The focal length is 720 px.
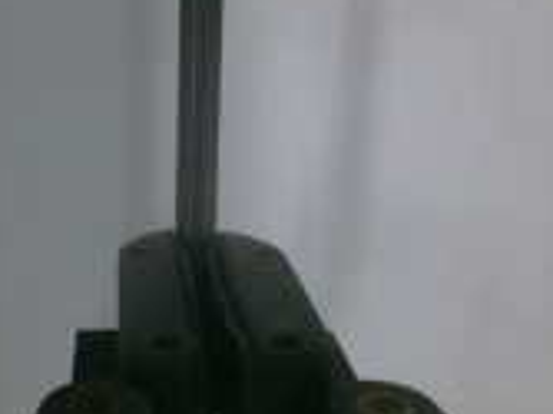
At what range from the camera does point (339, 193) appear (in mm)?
149

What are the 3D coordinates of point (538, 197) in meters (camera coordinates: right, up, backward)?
(0.050, 0.002, -0.153)

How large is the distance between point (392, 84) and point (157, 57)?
47mm

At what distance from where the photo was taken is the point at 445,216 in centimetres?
15.1

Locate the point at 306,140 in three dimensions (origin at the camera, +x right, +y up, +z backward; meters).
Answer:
(0.005, 0.013, -0.149)

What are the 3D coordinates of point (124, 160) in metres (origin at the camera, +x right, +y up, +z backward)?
(-0.031, 0.010, -0.145)

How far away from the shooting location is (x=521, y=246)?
6.00 inches

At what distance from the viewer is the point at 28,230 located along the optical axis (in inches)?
5.61

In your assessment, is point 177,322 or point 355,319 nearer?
point 177,322

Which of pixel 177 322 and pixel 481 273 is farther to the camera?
pixel 481 273

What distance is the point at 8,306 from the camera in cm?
14.1

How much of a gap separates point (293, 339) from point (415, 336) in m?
0.077

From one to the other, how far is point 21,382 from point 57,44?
71 mm

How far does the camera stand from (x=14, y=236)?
0.142m

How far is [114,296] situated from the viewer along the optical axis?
0.144 meters

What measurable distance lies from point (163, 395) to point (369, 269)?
0.081 meters

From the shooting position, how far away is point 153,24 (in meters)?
0.146

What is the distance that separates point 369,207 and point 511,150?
0.096ft

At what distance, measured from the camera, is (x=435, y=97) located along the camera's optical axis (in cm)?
15.2
